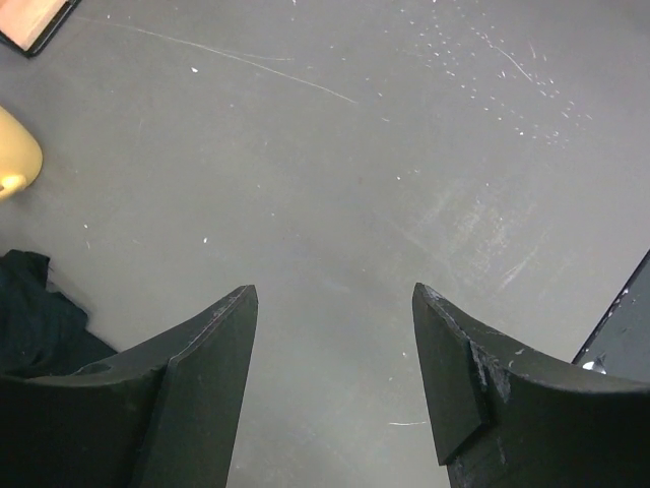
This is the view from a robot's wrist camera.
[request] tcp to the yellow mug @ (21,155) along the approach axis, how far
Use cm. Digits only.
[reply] 18.1
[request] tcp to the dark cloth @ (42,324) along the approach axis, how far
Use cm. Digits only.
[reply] 6.0
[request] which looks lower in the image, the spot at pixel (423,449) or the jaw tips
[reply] The spot at pixel (423,449)
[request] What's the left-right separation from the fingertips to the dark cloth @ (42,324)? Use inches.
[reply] left 8.6
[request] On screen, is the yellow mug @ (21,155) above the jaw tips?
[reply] Yes
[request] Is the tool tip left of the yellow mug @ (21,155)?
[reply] No
